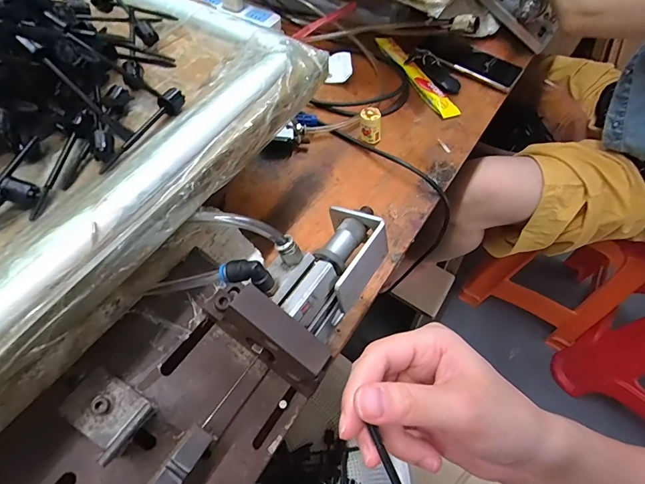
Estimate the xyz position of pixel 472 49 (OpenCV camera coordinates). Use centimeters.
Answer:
(27.0, -34.5, 68.4)

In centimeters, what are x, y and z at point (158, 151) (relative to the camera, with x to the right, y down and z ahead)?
(-10.7, -5.9, 24.8)

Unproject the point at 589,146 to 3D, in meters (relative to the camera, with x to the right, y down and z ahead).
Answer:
(0.474, -0.169, 0.675)

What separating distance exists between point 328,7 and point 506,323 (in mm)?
1001

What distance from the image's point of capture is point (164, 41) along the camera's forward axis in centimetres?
34.1

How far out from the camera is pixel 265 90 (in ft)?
0.99

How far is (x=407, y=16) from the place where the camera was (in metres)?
0.61

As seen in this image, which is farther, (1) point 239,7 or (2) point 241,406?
(1) point 239,7

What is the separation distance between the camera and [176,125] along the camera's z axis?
26.7 cm

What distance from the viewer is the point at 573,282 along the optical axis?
1289mm

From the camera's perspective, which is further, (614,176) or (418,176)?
(614,176)

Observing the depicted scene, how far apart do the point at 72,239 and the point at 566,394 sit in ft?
4.10

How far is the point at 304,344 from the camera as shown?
241mm

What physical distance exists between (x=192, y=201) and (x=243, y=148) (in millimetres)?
60

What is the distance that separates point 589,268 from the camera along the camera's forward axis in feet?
4.37

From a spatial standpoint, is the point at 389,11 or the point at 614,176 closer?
the point at 389,11

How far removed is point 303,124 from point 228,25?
0.15m

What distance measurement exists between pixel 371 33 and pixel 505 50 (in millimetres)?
245

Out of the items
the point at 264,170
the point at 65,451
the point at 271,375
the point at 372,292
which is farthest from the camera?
the point at 264,170

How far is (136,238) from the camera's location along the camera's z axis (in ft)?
0.75

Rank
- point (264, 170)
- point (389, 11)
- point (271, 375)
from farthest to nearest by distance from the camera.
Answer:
1. point (389, 11)
2. point (264, 170)
3. point (271, 375)

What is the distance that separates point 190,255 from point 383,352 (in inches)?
7.17

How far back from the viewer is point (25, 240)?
215 millimetres
